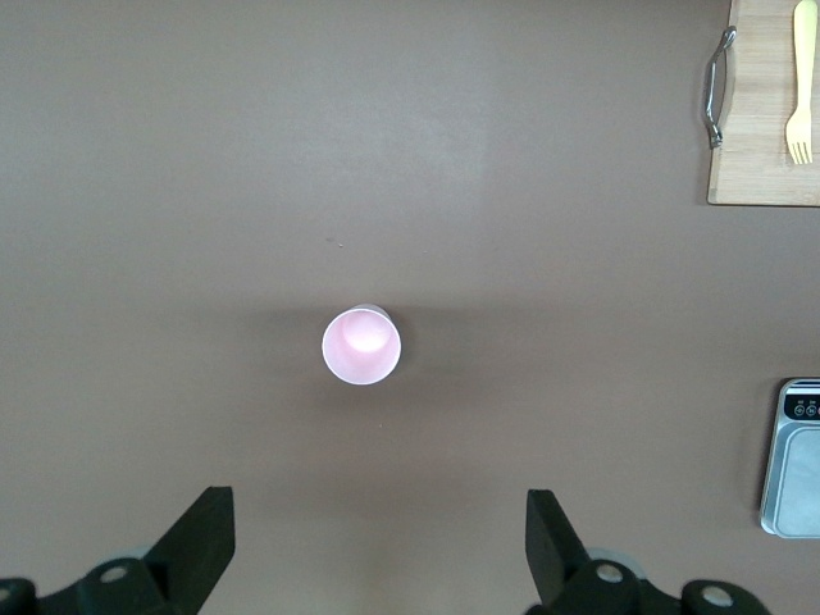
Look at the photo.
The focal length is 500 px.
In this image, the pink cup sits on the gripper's left.
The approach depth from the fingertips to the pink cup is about 15.8 in.
